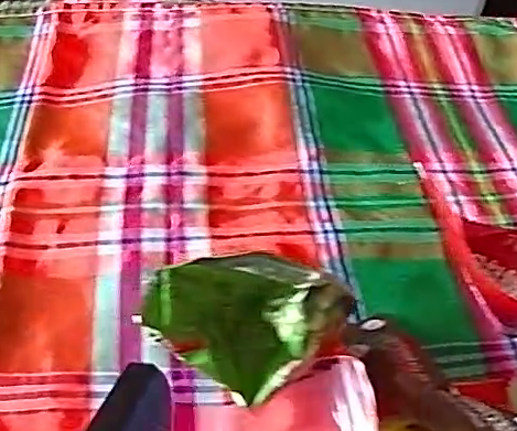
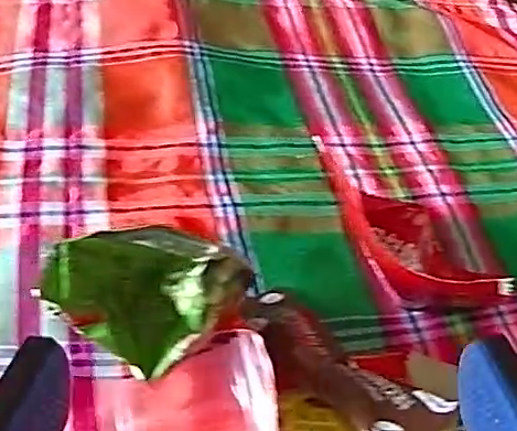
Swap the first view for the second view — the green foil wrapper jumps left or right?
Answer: left
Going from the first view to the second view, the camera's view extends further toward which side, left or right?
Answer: right
